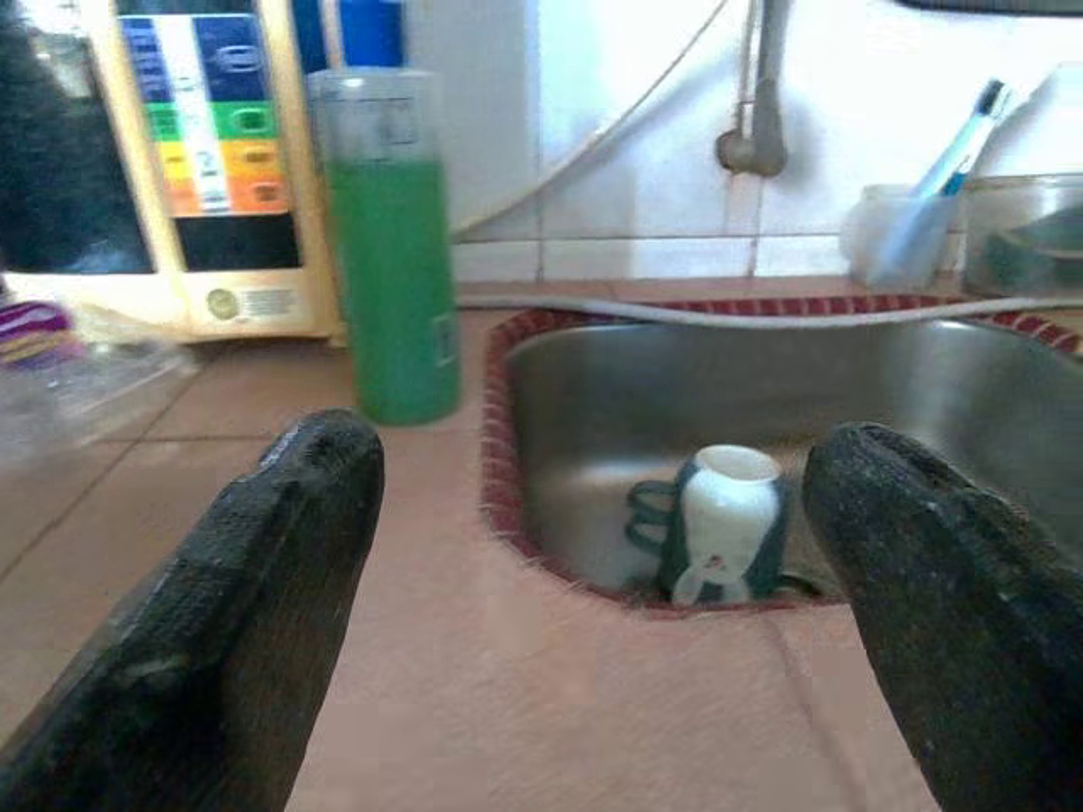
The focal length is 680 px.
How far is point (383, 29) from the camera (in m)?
0.292
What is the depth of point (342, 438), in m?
0.090
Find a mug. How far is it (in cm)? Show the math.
Location: (716, 520)
Edge pixels: (626, 525), (784, 525)
Span in the image = 784 - 626 = 158 px
True span ~ 10.8 cm
Distance from the camera = focal length * true span / span in the image = 680 * 10.8 / 158 = 46.5 cm
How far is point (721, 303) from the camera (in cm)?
54.3
